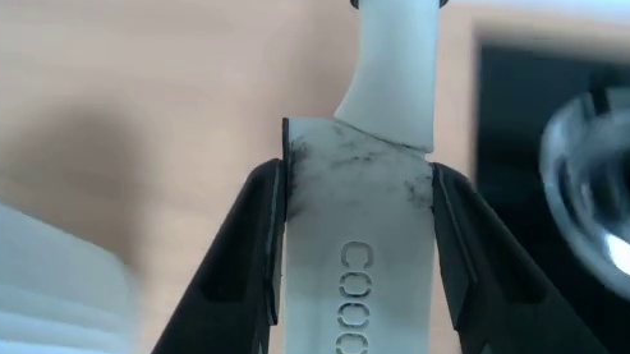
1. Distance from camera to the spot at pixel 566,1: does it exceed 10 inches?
Yes.
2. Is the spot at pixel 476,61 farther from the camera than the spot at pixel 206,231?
Yes.
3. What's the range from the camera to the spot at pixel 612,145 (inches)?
That's 17.4 inches.
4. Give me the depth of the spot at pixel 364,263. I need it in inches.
The depth is 4.8 inches.
